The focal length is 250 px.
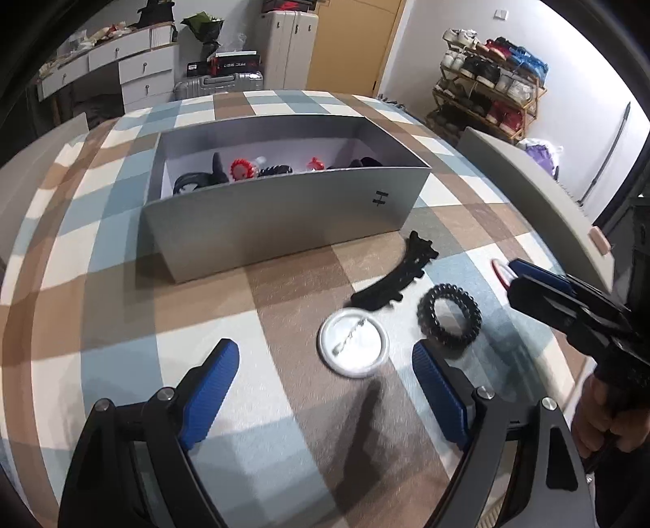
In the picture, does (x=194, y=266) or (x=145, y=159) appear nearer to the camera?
(x=194, y=266)

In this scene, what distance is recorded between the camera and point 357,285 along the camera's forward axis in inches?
6.44

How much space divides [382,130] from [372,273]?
125mm

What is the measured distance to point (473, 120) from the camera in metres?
1.146

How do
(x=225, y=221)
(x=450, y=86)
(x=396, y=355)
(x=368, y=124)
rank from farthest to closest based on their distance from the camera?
(x=450, y=86), (x=368, y=124), (x=396, y=355), (x=225, y=221)

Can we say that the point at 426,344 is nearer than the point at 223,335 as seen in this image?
Yes

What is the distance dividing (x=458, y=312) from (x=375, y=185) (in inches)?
4.29

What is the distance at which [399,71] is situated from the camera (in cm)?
162.0

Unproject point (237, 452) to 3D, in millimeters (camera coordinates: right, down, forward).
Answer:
(-42, 84, 94)

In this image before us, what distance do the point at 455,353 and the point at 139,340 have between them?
197 mm

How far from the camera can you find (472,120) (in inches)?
45.40

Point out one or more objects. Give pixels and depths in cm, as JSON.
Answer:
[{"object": "plaid tabletop", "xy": [121, 317], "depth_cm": 11.6}]

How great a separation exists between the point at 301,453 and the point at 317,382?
3.9cm

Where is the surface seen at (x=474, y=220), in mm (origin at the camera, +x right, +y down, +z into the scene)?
(172, -67, 248)

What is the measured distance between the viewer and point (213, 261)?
138 millimetres

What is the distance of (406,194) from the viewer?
167 mm

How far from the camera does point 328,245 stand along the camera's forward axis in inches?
7.05

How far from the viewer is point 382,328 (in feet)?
0.473
